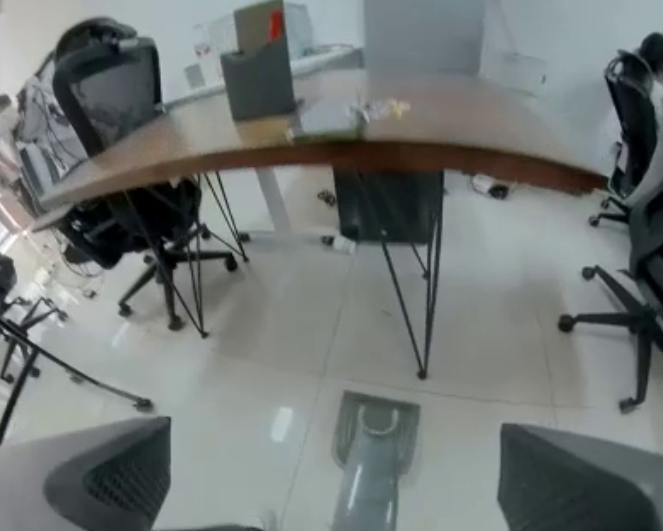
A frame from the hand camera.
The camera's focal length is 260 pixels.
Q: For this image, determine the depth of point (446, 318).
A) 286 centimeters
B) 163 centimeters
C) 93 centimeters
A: C
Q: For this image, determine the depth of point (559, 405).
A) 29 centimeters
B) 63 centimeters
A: B
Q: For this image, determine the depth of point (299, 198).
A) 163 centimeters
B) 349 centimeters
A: A
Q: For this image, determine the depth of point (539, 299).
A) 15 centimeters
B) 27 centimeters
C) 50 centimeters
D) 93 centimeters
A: D
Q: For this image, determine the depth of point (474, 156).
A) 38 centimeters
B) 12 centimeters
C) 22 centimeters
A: C
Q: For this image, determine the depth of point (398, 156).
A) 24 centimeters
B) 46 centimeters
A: A
